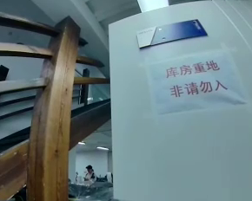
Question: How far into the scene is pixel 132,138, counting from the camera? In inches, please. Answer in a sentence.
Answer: Relative to the camera, pixel 132,138 sits at a depth of 16 in.

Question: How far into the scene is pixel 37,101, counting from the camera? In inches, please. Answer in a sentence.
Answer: Relative to the camera, pixel 37,101 sits at a depth of 24 in.

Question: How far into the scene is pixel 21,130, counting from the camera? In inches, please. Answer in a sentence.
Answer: Relative to the camera, pixel 21,130 sits at a depth of 57 in.

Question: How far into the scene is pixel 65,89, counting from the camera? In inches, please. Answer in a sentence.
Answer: Relative to the camera, pixel 65,89 sits at a depth of 27 in.

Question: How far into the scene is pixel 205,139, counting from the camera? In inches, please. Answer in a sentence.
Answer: Relative to the camera, pixel 205,139 sits at a depth of 13 in.

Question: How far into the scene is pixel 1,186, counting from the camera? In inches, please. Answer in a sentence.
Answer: Relative to the camera, pixel 1,186 sits at a depth of 13 in.

